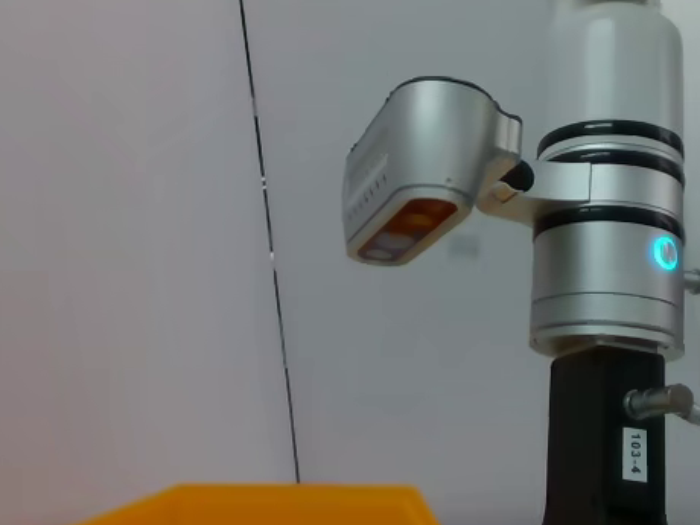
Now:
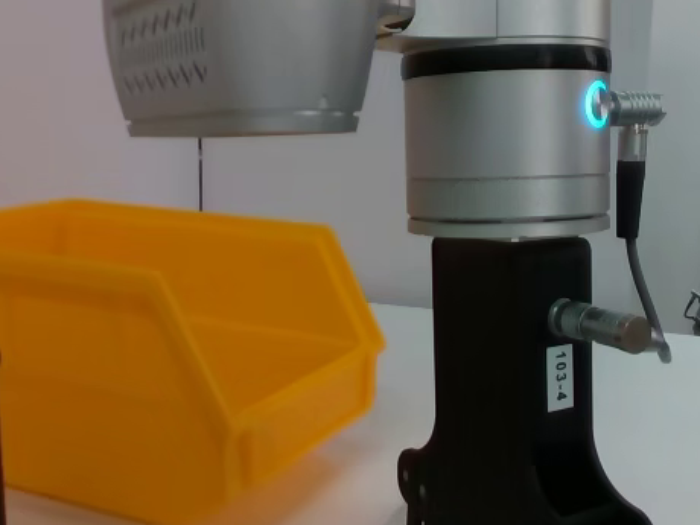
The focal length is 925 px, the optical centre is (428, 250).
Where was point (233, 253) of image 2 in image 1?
[329, 522]
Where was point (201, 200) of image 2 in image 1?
[295, 449]
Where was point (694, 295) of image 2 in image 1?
out of view
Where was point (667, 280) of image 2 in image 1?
out of view
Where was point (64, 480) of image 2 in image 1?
out of view
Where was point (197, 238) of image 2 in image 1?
[295, 511]
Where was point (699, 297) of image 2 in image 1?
out of view
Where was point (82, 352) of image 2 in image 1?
out of view
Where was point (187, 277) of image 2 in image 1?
out of view
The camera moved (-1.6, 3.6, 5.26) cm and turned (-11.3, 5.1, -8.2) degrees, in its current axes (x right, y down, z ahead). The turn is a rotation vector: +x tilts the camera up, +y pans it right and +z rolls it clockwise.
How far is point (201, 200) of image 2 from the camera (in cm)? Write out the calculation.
In image 1: (295, 449)
Lens distortion: small
Corrected for the turn = (295, 449) rotated by (11.3, -5.1, 8.2) degrees = (199, 239)
Shift in y = 239 − 200 = 39 px
Pixels from centre = 239 − 250 = -11 px
Depth = (focal length × move down − pixels from centre × move ahead) / shift = (925 × 3.6 − (-11) × 5.26) / 39 = (3330 − (-57.86)) / 39 = 3387.86 / 39 = 86.9 cm
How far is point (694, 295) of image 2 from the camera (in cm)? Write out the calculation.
In image 1: out of view, so can't triangulate
Depth by eye ≈ 198.2 cm
